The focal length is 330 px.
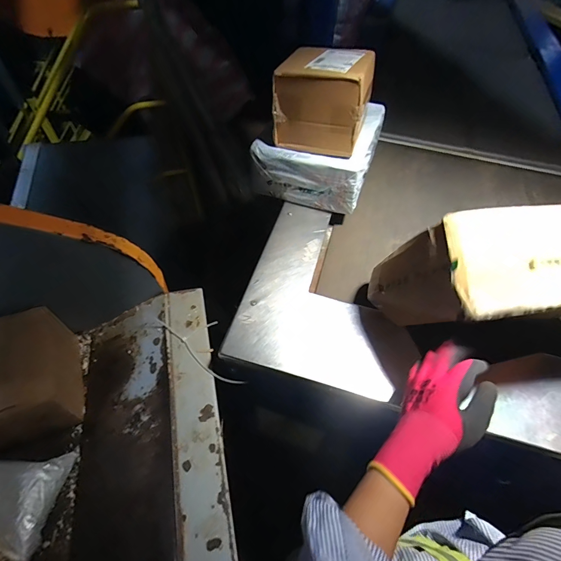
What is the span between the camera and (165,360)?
0.555 m

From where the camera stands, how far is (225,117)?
1.954 meters

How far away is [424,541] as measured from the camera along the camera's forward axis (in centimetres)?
41.8

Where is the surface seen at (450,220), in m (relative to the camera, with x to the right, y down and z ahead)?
(0.205, -0.072, 0.404)

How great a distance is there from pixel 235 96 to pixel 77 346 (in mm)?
1711

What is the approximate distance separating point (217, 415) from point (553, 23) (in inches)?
80.95

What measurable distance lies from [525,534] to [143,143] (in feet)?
5.412

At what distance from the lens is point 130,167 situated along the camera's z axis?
147.0 cm

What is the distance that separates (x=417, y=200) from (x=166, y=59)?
1073 millimetres

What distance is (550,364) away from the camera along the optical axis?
1.741ft

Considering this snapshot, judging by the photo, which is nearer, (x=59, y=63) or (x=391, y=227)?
(x=391, y=227)

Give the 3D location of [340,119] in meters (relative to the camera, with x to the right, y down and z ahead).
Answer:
(0.108, -0.289, 0.601)

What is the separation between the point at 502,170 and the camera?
89.6 cm

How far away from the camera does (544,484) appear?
1.858ft

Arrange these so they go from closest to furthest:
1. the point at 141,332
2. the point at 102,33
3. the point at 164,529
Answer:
the point at 164,529
the point at 141,332
the point at 102,33

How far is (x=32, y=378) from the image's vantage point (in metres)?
0.496

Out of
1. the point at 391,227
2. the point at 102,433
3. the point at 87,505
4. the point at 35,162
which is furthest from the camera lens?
the point at 35,162

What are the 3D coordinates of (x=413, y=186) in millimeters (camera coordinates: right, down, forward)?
(334, -238, 844)

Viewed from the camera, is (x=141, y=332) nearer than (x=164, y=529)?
No

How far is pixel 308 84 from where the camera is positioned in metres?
0.580

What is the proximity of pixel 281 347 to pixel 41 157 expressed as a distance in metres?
1.117

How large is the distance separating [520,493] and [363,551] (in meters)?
0.479
